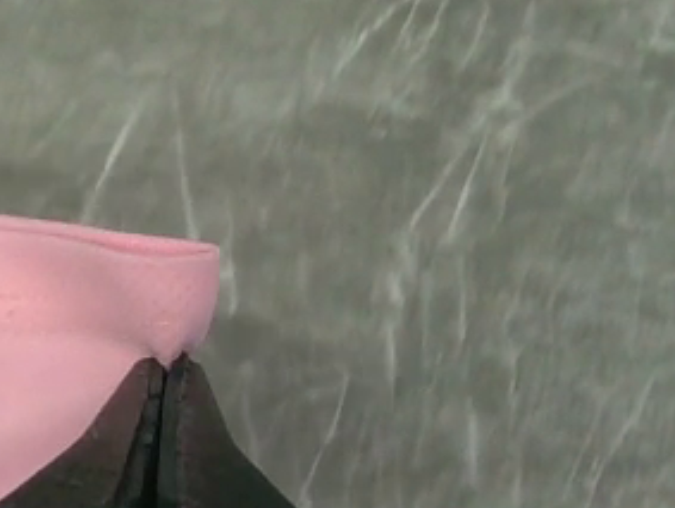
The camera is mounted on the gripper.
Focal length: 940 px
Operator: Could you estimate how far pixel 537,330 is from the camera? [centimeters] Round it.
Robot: Approximately 32 cm
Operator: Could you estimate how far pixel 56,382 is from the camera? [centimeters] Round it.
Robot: Approximately 24 cm
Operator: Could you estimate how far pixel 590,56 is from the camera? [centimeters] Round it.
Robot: Approximately 33 cm
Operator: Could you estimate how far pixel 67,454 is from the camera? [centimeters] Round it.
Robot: Approximately 10 cm
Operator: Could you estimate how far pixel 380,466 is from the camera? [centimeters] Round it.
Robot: Approximately 29 cm
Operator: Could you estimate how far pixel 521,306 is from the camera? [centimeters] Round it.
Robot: Approximately 31 cm
